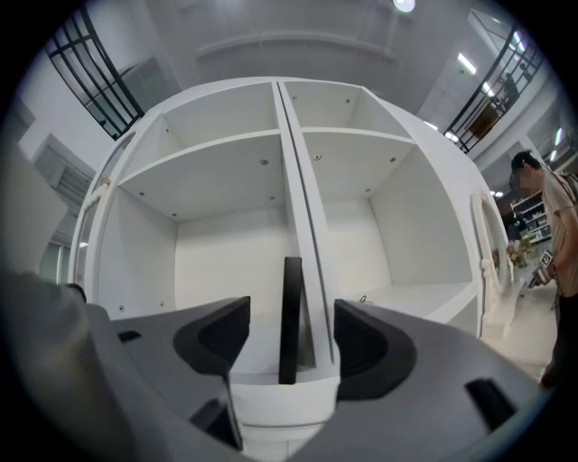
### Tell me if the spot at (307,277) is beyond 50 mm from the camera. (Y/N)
Y

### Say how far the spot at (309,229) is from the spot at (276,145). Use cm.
16.3 cm

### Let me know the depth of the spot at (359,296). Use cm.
32.4 cm

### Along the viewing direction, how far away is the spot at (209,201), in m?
0.326 m

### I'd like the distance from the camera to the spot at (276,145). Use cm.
20.6 cm

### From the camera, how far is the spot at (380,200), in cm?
36.0 cm

